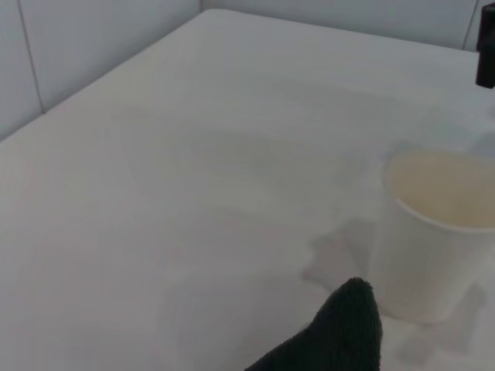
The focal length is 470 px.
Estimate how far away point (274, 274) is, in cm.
29.7
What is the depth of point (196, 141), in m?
0.419
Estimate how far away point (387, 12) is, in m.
0.669
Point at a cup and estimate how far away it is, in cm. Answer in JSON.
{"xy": [437, 233], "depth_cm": 22.3}
